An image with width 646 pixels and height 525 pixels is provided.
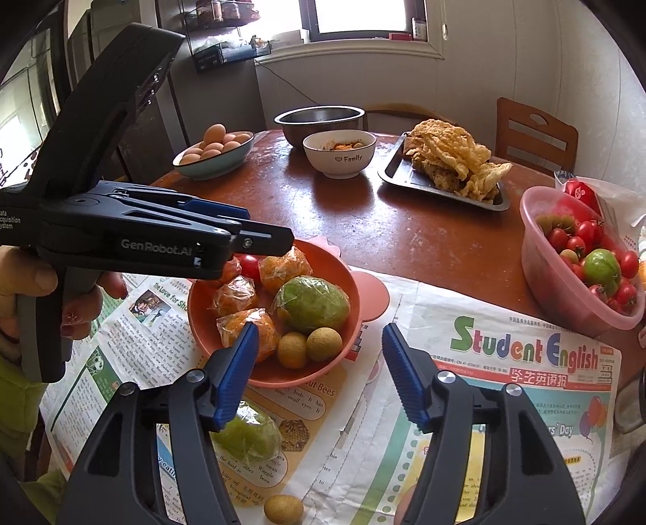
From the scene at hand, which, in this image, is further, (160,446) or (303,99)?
(303,99)

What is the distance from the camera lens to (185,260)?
3.21 inches

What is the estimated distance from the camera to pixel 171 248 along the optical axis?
3.03 inches

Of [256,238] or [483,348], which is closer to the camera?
[256,238]

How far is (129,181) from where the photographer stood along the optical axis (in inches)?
35.93

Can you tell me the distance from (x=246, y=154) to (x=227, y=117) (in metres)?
0.679

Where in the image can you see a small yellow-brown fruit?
(282, 509)

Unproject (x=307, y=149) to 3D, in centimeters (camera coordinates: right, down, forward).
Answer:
(-2.0, -17.4, 34.0)

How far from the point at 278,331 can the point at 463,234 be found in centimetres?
23.7

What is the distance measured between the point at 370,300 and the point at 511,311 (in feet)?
0.436

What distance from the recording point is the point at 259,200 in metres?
0.353

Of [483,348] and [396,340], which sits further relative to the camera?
[483,348]

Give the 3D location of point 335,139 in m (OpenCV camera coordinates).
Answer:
(0.027, -0.225, 0.398)

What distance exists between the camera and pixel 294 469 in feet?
0.400

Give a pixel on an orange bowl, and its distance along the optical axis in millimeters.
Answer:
(355, 291), 190 millimeters

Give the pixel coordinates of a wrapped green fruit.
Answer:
(250, 437)

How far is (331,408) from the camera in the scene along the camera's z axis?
0.152m

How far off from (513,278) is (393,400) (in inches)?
7.34

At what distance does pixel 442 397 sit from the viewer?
6.6 centimetres

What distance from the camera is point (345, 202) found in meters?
0.325
